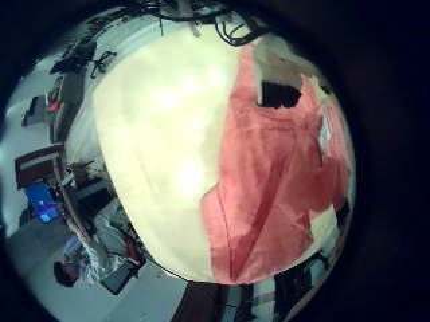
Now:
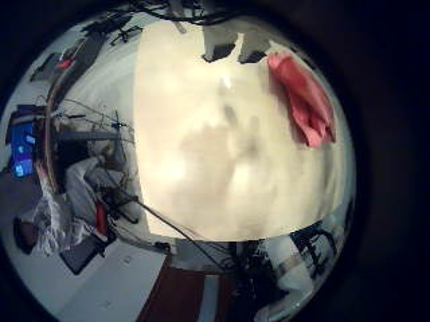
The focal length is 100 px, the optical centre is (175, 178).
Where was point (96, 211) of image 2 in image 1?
[125, 244]
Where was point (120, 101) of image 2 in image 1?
hidden
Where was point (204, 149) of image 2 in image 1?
[183, 251]
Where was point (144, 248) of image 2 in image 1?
hidden
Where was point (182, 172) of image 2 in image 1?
[174, 258]
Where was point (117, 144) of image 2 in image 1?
hidden
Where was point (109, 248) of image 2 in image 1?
[141, 270]
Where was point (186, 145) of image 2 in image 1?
[171, 248]
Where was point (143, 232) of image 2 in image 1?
hidden
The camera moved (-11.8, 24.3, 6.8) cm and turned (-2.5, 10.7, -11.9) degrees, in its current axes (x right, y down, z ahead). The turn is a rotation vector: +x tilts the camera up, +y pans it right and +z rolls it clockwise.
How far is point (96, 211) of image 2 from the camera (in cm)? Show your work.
In image 1: (125, 244)
Lens distortion: too large to triangulate
Depth by eye ≈ 68.9 cm
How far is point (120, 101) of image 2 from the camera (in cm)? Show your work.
In image 1: hidden, so can't triangulate
Depth by eye ≈ 92.5 cm
